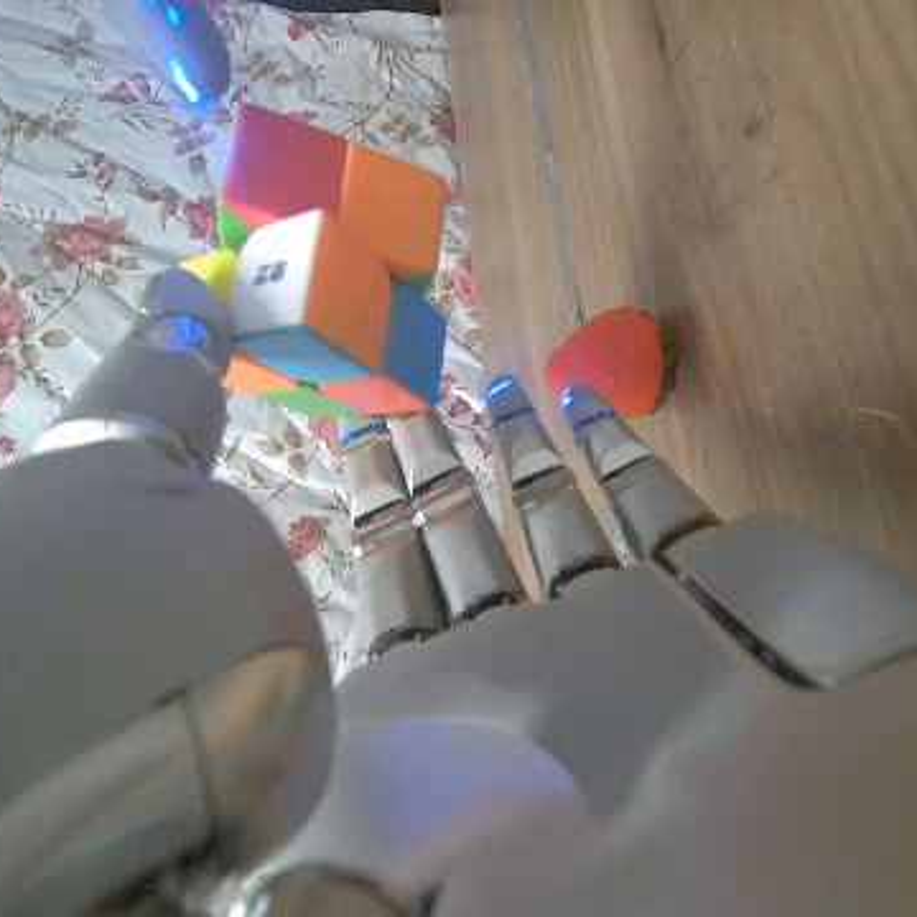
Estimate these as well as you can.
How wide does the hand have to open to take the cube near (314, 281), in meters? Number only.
0.03
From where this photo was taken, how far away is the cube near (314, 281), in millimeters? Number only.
113
